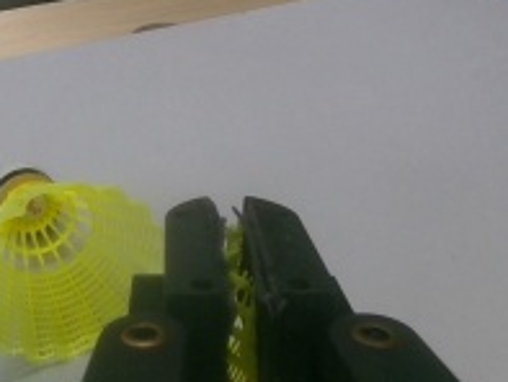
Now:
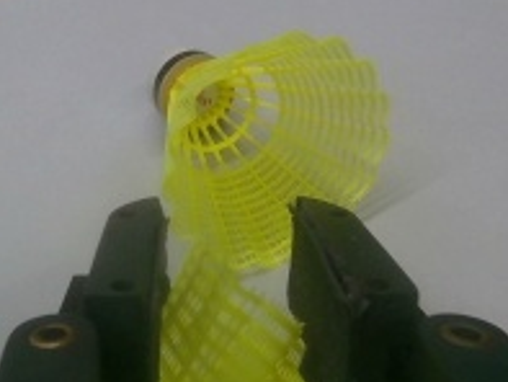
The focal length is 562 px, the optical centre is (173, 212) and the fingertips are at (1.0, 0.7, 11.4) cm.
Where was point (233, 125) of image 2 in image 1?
[57, 232]
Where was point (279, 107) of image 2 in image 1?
[92, 223]
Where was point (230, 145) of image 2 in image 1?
[52, 250]
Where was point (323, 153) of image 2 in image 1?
[122, 264]
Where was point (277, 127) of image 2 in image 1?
[90, 239]
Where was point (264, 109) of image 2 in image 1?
[81, 223]
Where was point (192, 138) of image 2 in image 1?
[19, 241]
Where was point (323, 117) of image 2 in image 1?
[123, 236]
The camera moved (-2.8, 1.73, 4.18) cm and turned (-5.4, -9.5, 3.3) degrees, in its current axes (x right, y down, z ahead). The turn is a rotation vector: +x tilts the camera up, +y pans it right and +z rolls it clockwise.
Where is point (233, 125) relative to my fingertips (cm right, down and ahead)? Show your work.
Match in image 1: (57, 232)
Lens distortion: small
With the camera's turn undone = (57, 232) rotated by (5.4, 9.5, -3.3) degrees = (152, 183)
Shift in x = 152 - 233 = -81 px
Pixels from centre = 152 - 173 = -21 px
Depth = (focal length · move right - pixels from centre · move ahead) / shift = (562 · (-2.8) - (-21) · 4.18) / (-81) = (-1573.6 - (-87.78)) / (-81) = -1485.82 / (-81) = 18.3 cm
Right of the camera = (x - centre x) · depth / focal length = (233 - 173) · 18.3 / 562 = 2.0 cm
Down from the camera = (y - centre y) · depth / focal length = (125 - 212) · 18.3 / 562 = -2.8 cm
From the fingertips = (right, down, depth) - fingertips = (2.0, -2.8, 18.3) - (1.0, 0.7, 11.4) = (1.0, -3.5, 6.9) cm
Between the fingers? no
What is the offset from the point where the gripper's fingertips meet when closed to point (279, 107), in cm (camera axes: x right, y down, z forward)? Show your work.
Match in image 1: (92, 223)
Lens distortion: small
With the camera's turn undone = (92, 223) rotated by (5.4, 9.5, -3.3) degrees = (185, 172)
Shift in x = 185 - 279 = -94 px
Pixels from centre = 185 - 173 = 12 px
Depth = (focal length · move right - pixels from centre · move ahead) / shift = (562 · (-2.8) - 12 · 4.18) / (-94) = (-1573.6 - 50.16) / (-94) = -1623.76 / (-94) = 17.3 cm
Right of the camera = (x - centre x) · depth / focal length = (279 - 173) · 17.3 / 562 = 3.3 cm
Down from the camera = (y - centre y) · depth / focal length = (107 - 212) · 17.3 / 562 = -3.2 cm
From the fingertips = (right, down, depth) - fingertips = (3.3, -3.2, 17.3) - (1.0, 0.7, 11.4) = (2.3, -3.9, 5.9) cm
Between the fingers? no
